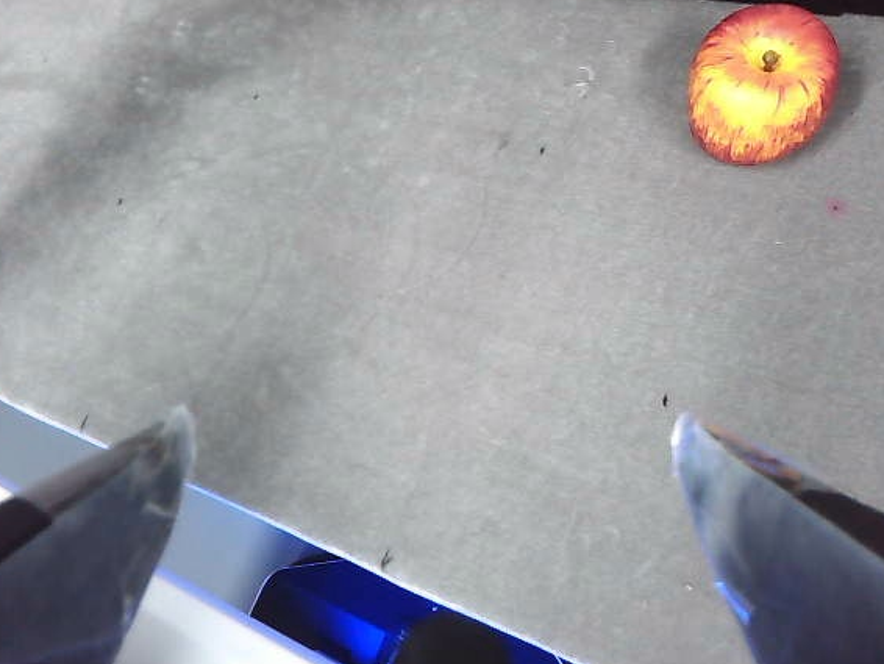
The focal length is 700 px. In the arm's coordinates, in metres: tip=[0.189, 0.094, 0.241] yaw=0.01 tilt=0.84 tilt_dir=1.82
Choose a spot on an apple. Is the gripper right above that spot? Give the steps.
Apple: at (764, 69)
Going straight down, the gripper lands at: (554, 554)
Offset right in the image ≈ 0.118 m
Offset up in the image ≈ 0.210 m
Image right, in the arm's axes = (cos(yaw), sin(yaw)) = (cos(0.01), sin(0.01)) = (1.000, 0.010)
Image up, in the arm's axes = (-sin(yaw), cos(yaw)) = (-0.010, 1.000)
Move = offset right * image right + offset up * image up = 0.118 * (1.000, 0.010) + 0.210 * (-0.010, 1.000) = (0.116, 0.211) m
Goal = tip + move = (0.189, 0.094) + (0.116, 0.211) = (0.305, 0.305) m
Length of the move = sqrt(0.116^2 + 0.211^2) = 0.241 m
Lined up (within 0.02 m)? 0.241 >= 0.02, so no
